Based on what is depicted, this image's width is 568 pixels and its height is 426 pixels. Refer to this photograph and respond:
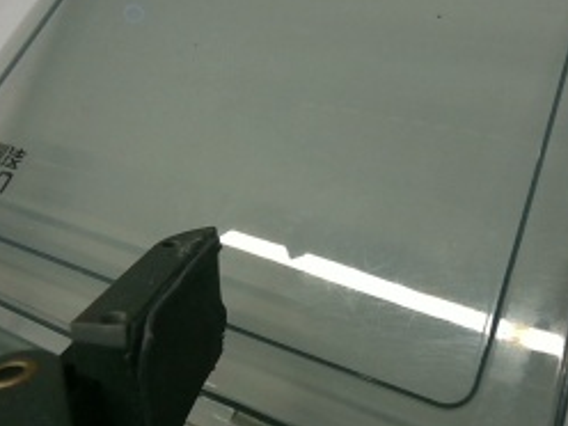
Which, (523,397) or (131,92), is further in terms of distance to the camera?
(131,92)

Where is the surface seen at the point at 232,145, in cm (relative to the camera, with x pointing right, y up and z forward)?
(-1.4, 1.9, 14.6)

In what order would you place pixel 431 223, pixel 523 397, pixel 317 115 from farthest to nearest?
pixel 317 115, pixel 431 223, pixel 523 397

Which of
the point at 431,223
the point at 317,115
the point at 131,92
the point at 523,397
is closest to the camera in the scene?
the point at 523,397

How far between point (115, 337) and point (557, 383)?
80 mm

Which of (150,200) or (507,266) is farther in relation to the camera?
(150,200)

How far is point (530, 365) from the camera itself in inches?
3.66

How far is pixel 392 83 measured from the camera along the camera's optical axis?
13.0 centimetres

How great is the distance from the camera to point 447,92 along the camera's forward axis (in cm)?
12.3

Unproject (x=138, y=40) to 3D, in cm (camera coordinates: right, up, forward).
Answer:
(-4.8, 5.9, 17.8)

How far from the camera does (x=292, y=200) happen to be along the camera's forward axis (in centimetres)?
13.2

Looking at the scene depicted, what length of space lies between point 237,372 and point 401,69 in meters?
0.086

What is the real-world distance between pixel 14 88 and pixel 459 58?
16.1cm

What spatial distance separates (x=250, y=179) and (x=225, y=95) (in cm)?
3.1

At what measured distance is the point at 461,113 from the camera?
0.119m

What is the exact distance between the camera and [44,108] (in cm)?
18.7

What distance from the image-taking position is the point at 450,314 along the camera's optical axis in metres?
0.104

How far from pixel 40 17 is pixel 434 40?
0.519 feet

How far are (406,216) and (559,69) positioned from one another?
0.051m

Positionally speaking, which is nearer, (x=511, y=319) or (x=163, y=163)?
(x=511, y=319)

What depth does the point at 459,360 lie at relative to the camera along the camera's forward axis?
100mm

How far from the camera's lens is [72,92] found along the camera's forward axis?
0.602 feet

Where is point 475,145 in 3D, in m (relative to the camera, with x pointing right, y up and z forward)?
(0.046, 0.016, 0.115)
